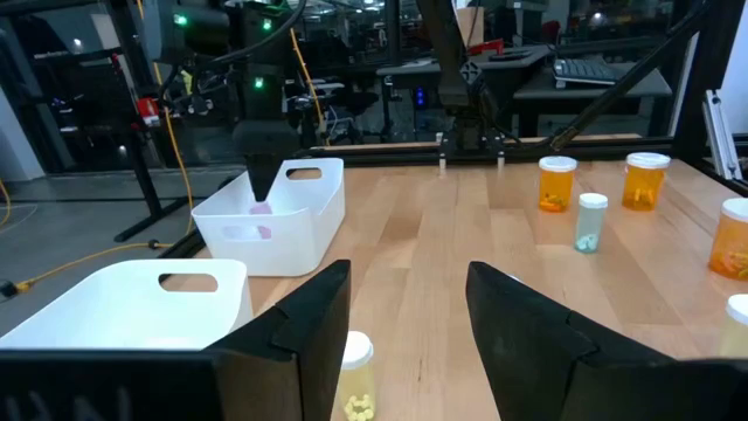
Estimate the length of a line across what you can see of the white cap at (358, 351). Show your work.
Actual span ≈ 2.3 cm
Endpoints: (355, 369), (362, 333)
Span in the image = √((362 - 355)² + (369 - 333)²) = 37 px
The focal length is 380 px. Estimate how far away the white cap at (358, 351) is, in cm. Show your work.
Depth = focal length · actual span / span in the image = 380 · 2.3 / 37 = 23.6 cm
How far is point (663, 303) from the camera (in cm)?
33.9
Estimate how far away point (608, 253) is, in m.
0.421
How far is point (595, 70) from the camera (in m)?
1.016
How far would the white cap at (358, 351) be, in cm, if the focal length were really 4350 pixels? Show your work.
Depth = focal length · actual span / span in the image = 4350 · 2.3 / 37 = 270.4 cm
